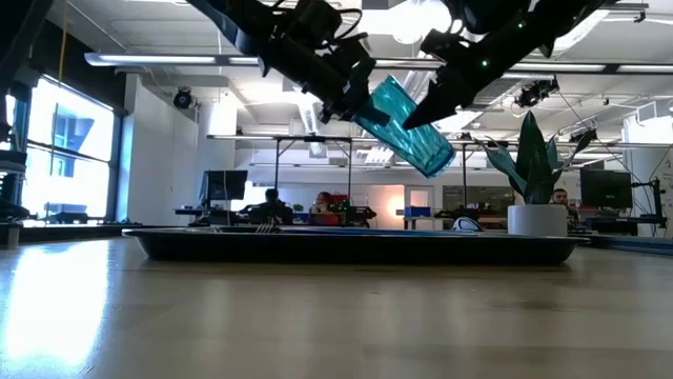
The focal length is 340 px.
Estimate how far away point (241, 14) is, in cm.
48.0
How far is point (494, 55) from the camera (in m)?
0.455
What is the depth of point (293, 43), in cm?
51.4
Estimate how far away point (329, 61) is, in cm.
53.6
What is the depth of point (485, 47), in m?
0.459
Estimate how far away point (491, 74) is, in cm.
46.8
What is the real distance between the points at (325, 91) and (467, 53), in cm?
20.8
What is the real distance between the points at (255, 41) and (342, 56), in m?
0.133
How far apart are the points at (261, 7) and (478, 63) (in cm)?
31.3
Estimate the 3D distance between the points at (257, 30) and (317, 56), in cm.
9.3
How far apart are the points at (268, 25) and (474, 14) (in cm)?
28.8
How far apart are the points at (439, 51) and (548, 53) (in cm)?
13.9
